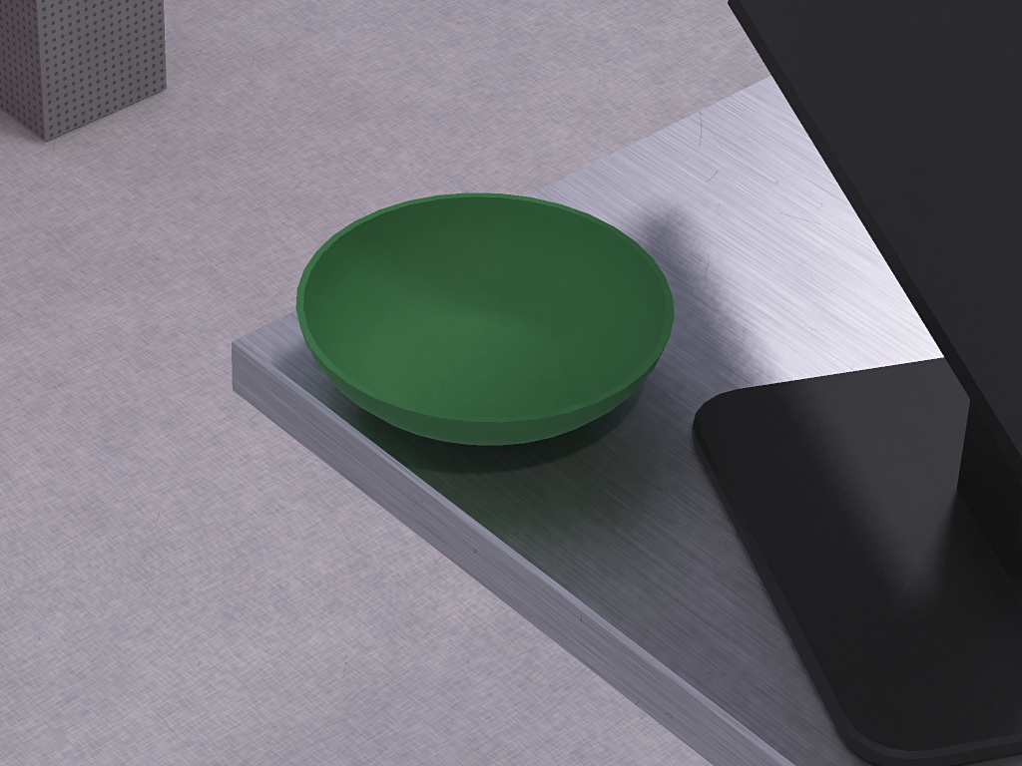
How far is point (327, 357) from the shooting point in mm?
1388

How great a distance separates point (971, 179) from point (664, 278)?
0.599 feet

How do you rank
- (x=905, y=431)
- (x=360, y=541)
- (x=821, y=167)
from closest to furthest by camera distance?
1. (x=905, y=431)
2. (x=821, y=167)
3. (x=360, y=541)

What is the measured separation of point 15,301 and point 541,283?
130.6 cm

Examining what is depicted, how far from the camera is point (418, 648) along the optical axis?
239.4cm

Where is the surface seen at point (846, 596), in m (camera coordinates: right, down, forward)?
(0.129, 0.082, 1.302)

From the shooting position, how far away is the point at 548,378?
4.628 feet

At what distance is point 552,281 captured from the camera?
4.748ft

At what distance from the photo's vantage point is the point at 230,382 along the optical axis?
2620mm

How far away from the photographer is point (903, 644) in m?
1.283

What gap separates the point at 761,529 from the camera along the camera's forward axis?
4.369ft

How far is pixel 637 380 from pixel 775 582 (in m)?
0.106

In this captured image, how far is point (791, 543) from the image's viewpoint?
4.350ft

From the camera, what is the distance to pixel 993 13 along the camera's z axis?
4.009 feet

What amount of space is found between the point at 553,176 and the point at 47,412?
510 mm

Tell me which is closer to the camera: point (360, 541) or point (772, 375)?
point (772, 375)

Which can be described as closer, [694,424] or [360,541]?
[694,424]

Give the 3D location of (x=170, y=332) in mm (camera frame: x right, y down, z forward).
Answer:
(-267, -39, 2666)

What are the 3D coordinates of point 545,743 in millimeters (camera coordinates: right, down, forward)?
(24, 246, 2324)

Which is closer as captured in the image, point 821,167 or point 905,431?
point 905,431

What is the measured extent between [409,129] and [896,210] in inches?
62.06

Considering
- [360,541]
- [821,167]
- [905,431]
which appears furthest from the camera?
[360,541]

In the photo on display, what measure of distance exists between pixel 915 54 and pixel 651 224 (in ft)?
0.755
